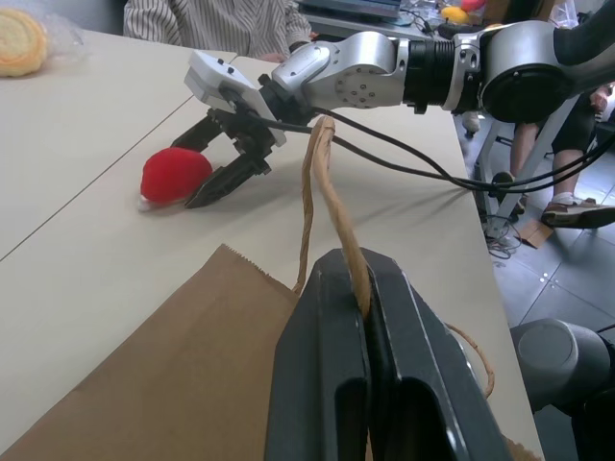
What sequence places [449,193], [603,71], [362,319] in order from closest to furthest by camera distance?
[362,319]
[603,71]
[449,193]

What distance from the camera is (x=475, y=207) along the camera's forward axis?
42.8 cm

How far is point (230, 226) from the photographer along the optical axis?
37.2cm

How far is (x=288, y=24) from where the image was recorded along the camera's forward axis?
3.362ft

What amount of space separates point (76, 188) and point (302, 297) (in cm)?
41.2

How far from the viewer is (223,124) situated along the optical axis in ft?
1.161

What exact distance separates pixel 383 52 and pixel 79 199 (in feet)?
1.095

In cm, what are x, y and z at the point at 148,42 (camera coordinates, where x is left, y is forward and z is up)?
(36.6, 87.7, 44.0)

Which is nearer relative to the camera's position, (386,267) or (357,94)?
(386,267)

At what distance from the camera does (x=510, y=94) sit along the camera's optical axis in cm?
32.2

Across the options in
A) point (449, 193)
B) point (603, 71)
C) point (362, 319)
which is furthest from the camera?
point (449, 193)

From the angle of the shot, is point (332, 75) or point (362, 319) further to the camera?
point (332, 75)

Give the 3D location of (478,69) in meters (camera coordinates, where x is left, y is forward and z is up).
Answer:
(-0.153, 0.333, 0.144)

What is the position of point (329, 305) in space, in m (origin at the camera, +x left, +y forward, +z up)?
(-0.004, 0.065, -0.013)

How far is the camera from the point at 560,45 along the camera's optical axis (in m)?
0.303

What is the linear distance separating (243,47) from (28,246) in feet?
2.669

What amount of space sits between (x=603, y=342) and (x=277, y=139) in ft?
1.353

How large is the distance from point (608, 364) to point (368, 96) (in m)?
0.370

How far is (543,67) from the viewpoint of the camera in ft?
0.990

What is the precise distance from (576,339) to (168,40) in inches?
40.52

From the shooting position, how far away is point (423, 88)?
1.152 feet

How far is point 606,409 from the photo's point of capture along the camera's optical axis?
37.0 centimetres
